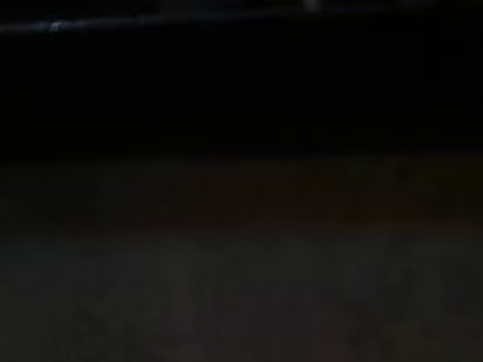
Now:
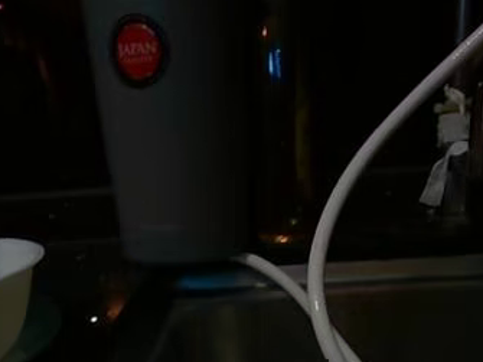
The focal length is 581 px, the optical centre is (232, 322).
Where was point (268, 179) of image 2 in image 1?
out of view
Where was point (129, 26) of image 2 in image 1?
out of view
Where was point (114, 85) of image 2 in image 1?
out of view
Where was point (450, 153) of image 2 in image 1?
out of view
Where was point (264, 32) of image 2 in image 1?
out of view
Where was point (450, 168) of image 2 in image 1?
out of view
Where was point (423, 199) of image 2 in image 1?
out of view
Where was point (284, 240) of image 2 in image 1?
out of view
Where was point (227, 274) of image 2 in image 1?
out of view
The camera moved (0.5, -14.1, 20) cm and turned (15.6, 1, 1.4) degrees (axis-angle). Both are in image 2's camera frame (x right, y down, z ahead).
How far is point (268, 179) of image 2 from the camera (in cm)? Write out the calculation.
Match in image 1: out of view, so can't triangulate
Depth ≈ 49.8 cm
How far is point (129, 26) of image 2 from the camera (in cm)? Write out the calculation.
Match in image 1: out of view, so can't triangulate
Depth ≈ 40.9 cm
